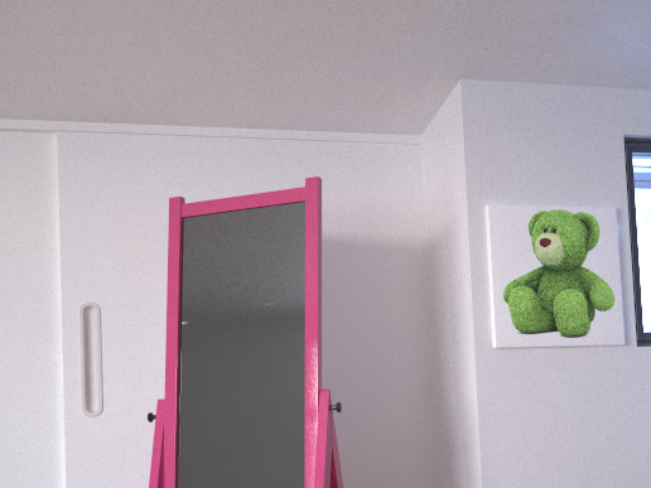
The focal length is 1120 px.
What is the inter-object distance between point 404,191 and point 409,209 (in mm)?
66

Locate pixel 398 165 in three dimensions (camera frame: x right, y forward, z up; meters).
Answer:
(0.25, 3.79, 0.26)

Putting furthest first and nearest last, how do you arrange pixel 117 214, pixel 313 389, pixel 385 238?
pixel 385 238, pixel 117 214, pixel 313 389

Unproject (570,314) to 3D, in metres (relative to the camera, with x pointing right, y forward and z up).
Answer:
(0.76, 3.45, -0.22)

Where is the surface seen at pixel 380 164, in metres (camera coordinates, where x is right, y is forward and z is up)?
(0.18, 3.78, 0.26)

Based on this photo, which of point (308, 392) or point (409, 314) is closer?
point (308, 392)

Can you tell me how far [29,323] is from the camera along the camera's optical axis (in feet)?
11.2

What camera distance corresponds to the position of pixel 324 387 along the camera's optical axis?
3.59m

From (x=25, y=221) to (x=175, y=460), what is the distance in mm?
894

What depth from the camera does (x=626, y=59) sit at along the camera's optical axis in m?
3.49

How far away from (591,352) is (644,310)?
281 mm

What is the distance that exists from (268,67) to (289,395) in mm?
974

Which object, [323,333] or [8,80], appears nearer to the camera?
[8,80]

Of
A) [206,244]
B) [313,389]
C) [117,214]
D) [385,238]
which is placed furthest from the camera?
[385,238]

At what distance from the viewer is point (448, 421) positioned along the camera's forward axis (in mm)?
3555

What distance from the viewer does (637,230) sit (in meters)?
3.65

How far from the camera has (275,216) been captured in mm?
3180

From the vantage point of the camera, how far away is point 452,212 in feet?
11.6

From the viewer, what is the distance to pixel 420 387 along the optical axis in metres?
3.68

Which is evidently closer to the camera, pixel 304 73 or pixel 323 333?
pixel 304 73

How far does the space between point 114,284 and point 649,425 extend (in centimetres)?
174

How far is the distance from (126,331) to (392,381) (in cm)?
88

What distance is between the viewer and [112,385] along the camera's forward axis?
3416 millimetres
